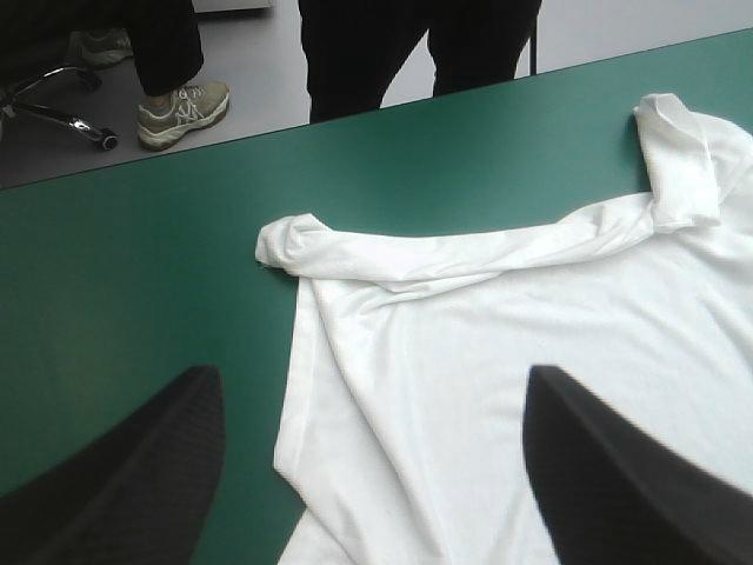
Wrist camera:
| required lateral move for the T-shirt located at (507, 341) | right |
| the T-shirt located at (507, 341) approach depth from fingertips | 342 mm |
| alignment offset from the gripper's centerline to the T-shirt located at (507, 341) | right: 119 mm and down: 178 mm |
